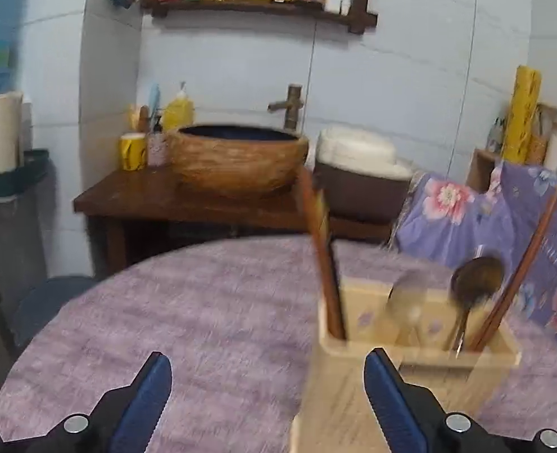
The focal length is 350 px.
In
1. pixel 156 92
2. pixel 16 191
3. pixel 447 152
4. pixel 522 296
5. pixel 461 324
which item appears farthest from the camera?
pixel 447 152

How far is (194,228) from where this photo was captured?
3.905 ft

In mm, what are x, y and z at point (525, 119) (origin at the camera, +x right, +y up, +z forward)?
(845, 393, 924)

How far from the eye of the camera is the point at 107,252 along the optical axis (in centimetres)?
95.5

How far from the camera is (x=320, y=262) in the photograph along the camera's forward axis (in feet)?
0.70

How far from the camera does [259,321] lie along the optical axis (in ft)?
1.39

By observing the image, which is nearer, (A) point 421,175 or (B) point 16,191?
(B) point 16,191

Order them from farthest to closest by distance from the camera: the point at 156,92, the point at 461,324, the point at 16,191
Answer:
the point at 156,92
the point at 16,191
the point at 461,324

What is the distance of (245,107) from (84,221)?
2.093 ft

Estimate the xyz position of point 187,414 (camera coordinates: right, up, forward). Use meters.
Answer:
(-0.085, -0.174, 0.281)

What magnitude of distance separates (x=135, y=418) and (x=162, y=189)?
84.1cm

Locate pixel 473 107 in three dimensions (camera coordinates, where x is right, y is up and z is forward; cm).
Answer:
(75.0, 48.0, 112.9)

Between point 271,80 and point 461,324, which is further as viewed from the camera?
point 271,80

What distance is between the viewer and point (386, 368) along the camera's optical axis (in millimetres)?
99

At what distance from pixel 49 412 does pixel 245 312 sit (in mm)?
273

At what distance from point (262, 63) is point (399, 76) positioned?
478 mm

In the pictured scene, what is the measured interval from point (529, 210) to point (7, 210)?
55.91 inches

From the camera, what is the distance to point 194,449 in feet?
0.81

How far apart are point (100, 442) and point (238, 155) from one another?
0.73m

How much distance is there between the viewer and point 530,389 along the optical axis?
1.078 ft

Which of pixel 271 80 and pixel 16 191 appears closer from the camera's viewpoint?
pixel 16 191

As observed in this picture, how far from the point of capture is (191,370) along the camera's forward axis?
1.092 ft

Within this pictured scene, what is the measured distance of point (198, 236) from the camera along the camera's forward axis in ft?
3.94
